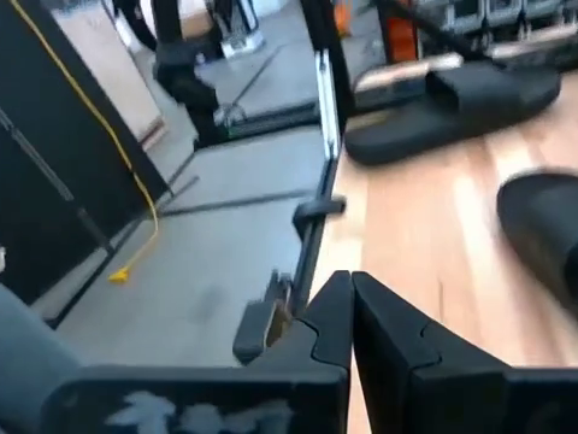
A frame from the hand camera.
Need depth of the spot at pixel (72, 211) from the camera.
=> 217.6 cm.
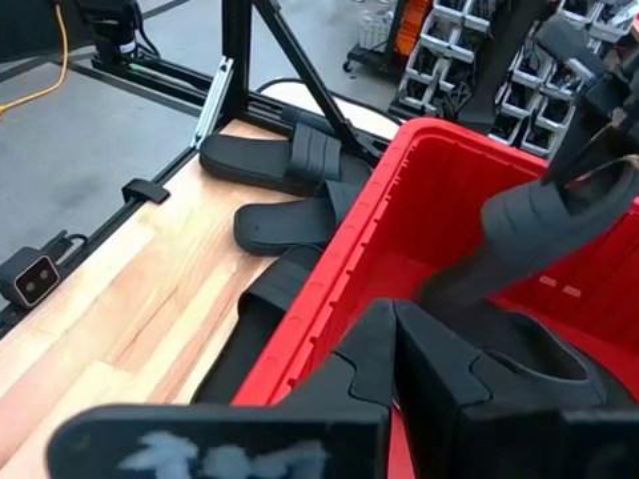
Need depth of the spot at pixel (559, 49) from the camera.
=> 30.4 cm.
